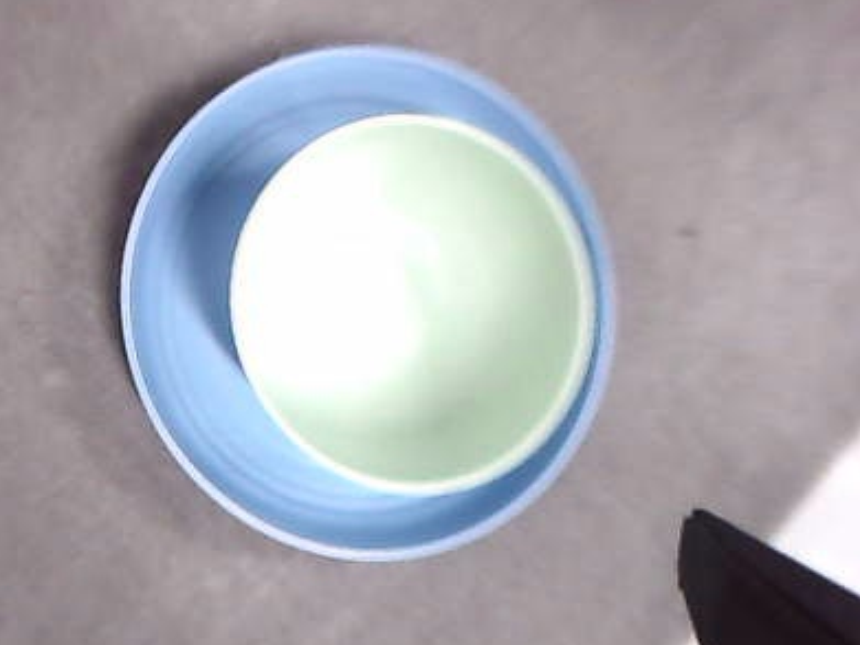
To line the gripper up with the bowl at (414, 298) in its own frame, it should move 1.6 inches right and 2.8 inches down.
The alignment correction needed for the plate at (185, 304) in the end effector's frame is 2.0 inches left and 2.5 inches down.
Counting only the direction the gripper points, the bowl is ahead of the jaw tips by 11.1 inches.
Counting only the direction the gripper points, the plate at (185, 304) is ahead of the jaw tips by 10.2 inches.
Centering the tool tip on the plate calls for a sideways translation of 2.0 inches left.
